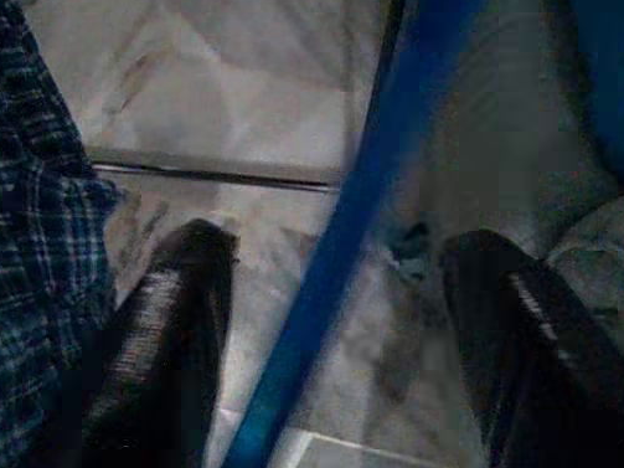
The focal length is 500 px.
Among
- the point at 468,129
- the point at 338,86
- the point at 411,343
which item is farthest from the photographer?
the point at 338,86

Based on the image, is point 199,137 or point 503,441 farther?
point 199,137

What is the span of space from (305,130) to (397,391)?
45.9cm

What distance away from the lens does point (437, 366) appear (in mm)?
773

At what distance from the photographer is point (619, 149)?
374 mm

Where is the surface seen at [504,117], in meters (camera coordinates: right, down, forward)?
(0.182, -0.111, 0.477)

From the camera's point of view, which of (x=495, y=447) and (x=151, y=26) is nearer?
(x=495, y=447)

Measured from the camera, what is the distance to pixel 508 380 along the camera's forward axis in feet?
0.232

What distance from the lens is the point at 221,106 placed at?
35.16 inches

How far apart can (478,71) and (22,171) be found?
0.460m

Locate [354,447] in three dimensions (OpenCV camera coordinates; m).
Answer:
(0.060, 0.305, 0.724)

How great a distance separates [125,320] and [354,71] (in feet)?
3.052

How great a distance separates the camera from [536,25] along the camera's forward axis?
1.579 ft

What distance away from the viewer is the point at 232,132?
87.8cm

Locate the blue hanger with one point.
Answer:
(362,205)

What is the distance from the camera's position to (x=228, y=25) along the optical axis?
95.1 centimetres

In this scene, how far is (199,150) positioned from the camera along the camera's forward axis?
33.97 inches

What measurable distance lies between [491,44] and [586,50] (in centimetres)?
11.3
